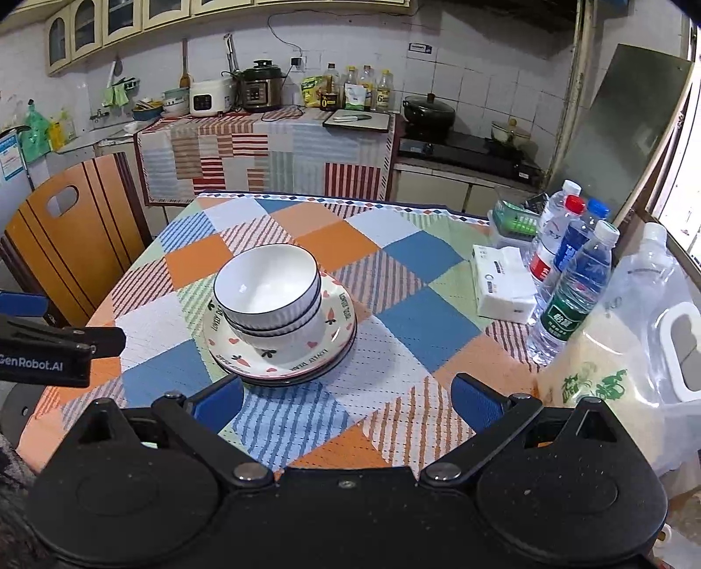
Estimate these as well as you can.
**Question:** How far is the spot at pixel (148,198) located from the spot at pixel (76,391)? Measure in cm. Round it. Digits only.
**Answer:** 163

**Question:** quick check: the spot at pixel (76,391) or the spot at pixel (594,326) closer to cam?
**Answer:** spot at pixel (594,326)

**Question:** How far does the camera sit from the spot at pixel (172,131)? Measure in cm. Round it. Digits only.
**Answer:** 130

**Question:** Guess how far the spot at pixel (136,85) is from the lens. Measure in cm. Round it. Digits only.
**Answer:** 143

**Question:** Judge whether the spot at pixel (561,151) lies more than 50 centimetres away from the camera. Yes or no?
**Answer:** Yes

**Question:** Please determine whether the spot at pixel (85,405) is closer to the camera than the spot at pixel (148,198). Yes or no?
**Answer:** Yes

